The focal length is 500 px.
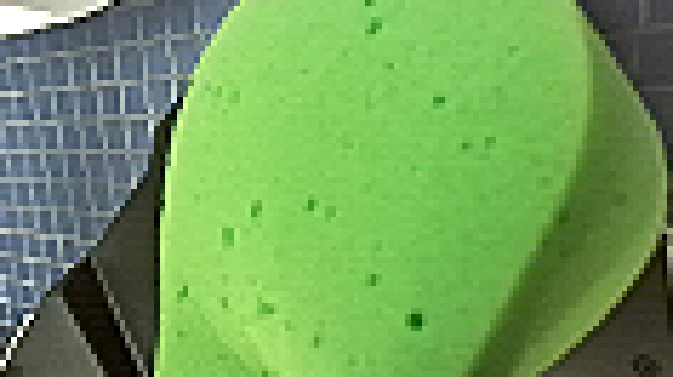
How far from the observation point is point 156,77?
678mm

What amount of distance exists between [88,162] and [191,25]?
0.31m

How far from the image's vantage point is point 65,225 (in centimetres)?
83.2

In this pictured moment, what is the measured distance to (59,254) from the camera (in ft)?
2.81

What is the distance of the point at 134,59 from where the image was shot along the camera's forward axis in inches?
27.11

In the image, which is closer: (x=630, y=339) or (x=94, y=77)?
(x=630, y=339)

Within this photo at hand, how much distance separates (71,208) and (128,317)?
458 millimetres

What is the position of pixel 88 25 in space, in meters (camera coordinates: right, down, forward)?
(-0.370, -0.244, 0.709)

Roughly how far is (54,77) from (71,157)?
0.13m

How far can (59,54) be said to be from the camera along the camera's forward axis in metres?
0.75

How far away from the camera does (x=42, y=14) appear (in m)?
0.73

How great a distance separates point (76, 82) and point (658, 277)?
0.78 m

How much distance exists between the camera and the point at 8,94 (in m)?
0.82

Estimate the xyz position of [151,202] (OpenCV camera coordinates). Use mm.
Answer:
(-163, 12, 422)

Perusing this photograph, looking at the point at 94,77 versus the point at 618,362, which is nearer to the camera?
the point at 618,362

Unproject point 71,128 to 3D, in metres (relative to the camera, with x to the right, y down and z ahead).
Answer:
(-0.435, -0.099, 0.772)

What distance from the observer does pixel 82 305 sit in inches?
18.05

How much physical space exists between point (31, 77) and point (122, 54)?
22.2 cm

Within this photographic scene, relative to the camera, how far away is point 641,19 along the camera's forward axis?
47.9cm

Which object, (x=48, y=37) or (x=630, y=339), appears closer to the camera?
(x=630, y=339)

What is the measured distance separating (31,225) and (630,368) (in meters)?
0.95
